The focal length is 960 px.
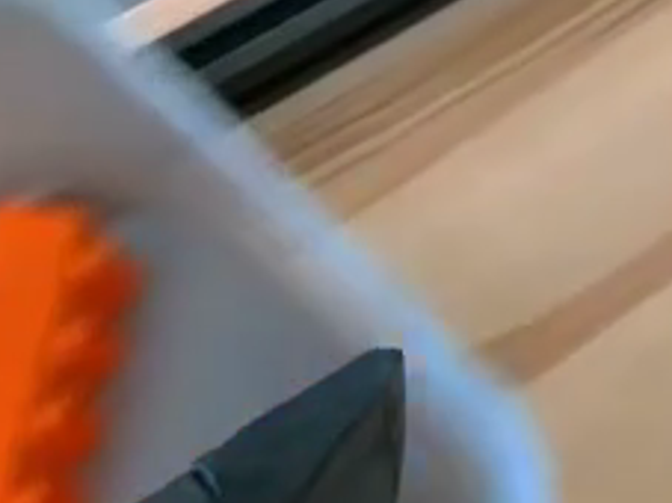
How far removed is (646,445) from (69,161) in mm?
141

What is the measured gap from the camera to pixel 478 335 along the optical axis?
22.7 centimetres

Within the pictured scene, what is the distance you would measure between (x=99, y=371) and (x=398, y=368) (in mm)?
137

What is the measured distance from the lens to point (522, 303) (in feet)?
0.75

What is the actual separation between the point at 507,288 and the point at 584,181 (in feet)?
0.12

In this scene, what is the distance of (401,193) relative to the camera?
24.2cm

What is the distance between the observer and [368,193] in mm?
243

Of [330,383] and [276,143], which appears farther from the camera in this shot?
[276,143]

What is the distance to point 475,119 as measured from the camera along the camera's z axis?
24.7 centimetres

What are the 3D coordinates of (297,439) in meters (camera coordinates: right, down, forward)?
(-0.003, 0.016, 0.082)

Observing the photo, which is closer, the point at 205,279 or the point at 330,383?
the point at 330,383

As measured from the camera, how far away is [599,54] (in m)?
0.25

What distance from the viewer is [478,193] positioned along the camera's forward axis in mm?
239

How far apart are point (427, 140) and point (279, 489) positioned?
7.15 inches

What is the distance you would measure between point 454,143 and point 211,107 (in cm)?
6.1

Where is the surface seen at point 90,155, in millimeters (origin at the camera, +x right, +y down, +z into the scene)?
(-49, -20, 213)

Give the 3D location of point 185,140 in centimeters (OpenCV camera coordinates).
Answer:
(-2.4, -1.9, 17.0)

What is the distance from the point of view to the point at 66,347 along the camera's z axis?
208 mm

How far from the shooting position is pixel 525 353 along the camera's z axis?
0.735ft

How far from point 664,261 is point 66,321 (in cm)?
13.6
